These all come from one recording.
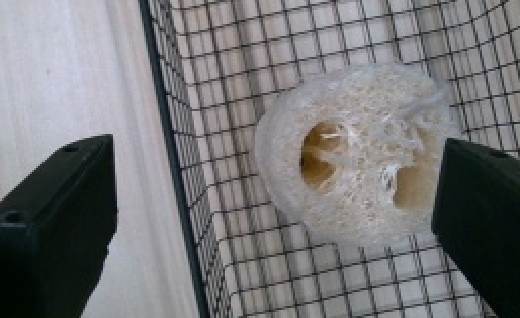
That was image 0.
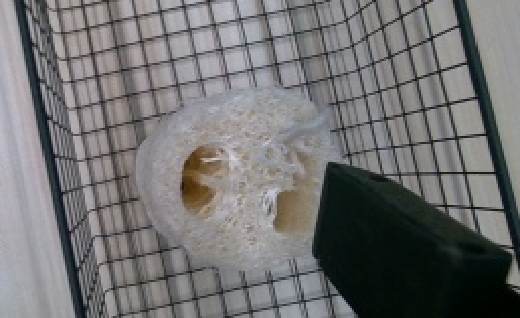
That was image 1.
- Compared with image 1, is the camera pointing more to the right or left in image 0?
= left
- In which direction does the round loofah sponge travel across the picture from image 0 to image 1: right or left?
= left
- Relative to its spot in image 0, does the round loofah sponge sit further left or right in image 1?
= left
